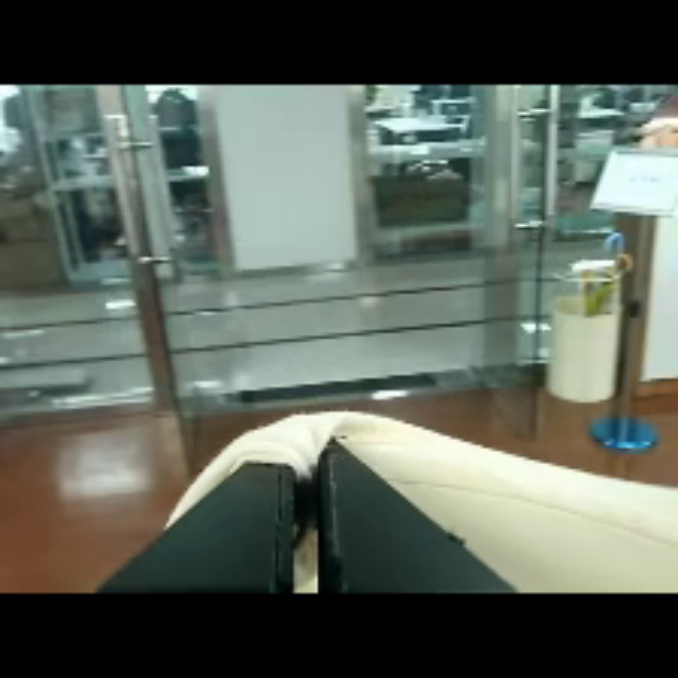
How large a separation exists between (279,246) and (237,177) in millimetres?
219

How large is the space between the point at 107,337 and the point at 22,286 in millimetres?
263

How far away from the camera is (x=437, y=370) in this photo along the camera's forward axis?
2182 millimetres

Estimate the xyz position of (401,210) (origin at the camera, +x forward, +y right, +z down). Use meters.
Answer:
(1.957, 0.229, -0.378)

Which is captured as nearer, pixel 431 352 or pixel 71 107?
pixel 71 107

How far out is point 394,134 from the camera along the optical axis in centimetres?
186.2

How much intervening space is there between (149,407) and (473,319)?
987 millimetres

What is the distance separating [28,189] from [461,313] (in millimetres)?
1220

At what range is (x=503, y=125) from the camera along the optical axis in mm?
1826

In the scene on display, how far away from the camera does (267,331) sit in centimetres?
208.7

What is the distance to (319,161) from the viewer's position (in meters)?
1.875

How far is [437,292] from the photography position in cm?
207.7

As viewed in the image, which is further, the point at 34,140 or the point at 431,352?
the point at 431,352

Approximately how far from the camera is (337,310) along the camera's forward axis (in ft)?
6.824

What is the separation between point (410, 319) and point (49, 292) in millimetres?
1008

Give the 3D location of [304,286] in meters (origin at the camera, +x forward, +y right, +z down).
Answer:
(2.037, -0.033, -0.182)

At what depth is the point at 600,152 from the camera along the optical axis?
1819 millimetres

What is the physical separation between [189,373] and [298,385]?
0.322 m

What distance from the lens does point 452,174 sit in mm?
1920

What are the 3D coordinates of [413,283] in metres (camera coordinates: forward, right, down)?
(2.059, 0.275, -0.192)

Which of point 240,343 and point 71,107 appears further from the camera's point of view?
point 240,343
